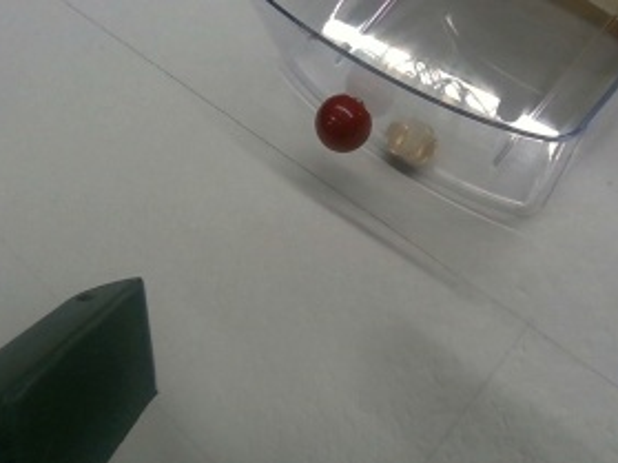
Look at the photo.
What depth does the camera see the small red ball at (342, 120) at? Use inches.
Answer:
Close to 5.6 in.
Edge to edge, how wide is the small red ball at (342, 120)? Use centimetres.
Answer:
1.6 cm wide.
